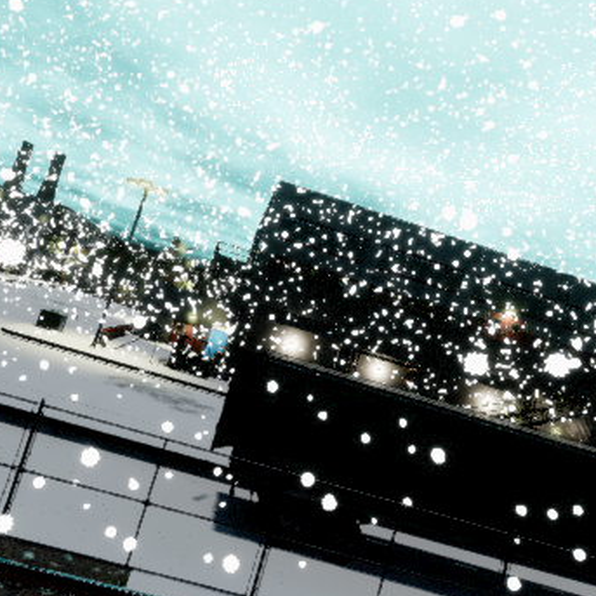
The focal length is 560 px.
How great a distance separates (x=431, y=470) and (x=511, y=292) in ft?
115

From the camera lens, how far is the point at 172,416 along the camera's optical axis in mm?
21944

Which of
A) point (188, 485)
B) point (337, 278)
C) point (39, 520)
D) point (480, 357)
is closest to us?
point (480, 357)

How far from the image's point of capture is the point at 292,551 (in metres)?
13.0

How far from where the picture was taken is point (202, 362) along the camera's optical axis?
3359cm

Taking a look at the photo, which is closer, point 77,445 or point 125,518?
point 125,518

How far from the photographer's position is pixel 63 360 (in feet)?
87.0

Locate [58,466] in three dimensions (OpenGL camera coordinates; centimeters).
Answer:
(-576, -400, -1356)

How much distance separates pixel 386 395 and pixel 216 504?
204 inches

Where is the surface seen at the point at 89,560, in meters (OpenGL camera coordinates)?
(-3.28, -4.08, -9.00)

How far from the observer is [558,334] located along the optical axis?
4527 cm

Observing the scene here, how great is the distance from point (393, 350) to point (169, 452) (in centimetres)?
2815

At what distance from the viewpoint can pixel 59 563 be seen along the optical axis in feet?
27.8

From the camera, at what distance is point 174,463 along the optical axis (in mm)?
16747

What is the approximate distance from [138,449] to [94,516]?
14.8ft

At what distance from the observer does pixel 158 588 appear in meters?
8.67

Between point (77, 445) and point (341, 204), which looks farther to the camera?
point (341, 204)

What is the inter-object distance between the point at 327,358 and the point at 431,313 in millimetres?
8591

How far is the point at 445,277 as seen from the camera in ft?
146

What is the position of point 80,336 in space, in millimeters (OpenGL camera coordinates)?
(-13855, -2361, -35353)

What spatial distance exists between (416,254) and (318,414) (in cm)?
3327

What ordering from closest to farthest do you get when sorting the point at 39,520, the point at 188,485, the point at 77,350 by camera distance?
the point at 39,520 < the point at 188,485 < the point at 77,350

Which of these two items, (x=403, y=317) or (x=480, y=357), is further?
(x=403, y=317)
